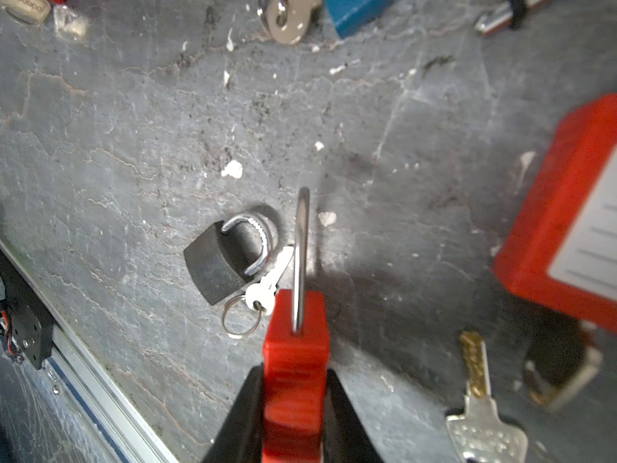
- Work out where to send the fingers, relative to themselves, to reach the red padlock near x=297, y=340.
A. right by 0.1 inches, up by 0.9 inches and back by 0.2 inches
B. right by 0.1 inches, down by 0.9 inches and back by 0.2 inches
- A
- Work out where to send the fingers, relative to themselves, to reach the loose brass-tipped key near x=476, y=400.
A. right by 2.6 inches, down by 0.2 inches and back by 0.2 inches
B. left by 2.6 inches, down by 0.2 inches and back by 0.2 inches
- A
